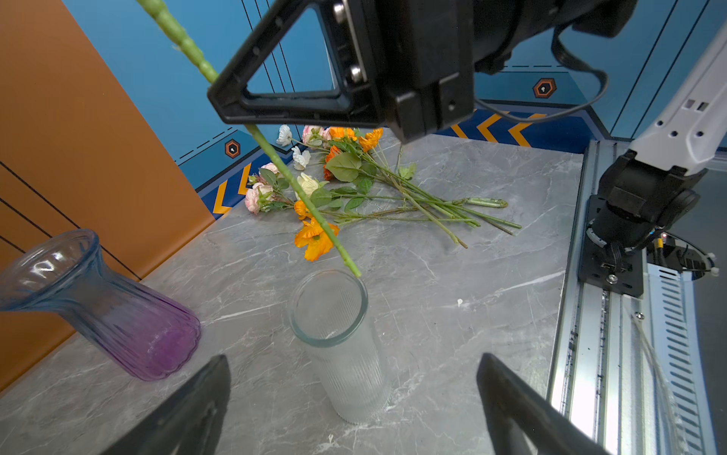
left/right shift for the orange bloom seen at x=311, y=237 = 0.058 m to the left.
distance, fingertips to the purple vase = 0.344 m.
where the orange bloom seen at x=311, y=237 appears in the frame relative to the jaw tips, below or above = Above.
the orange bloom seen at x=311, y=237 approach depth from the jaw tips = 0.265 m.
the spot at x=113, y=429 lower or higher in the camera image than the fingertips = Lower.
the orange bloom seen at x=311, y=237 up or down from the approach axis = Down.
